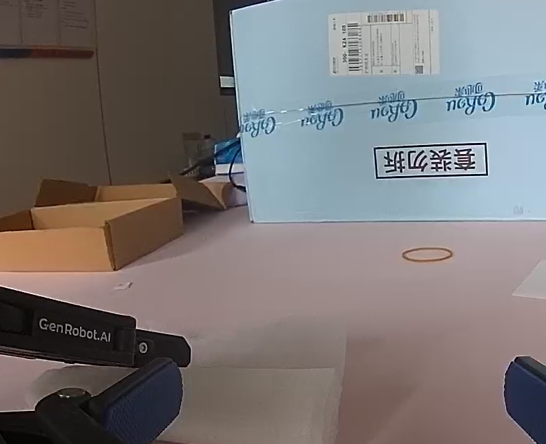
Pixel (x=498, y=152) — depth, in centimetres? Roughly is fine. About 52 cm
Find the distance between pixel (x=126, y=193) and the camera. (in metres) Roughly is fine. About 0.86 m
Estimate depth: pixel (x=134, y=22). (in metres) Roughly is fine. About 2.51 m
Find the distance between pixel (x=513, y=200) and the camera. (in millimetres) About 523 mm
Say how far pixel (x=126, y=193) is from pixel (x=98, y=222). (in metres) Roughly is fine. About 0.17 m
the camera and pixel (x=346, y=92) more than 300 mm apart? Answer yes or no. Yes
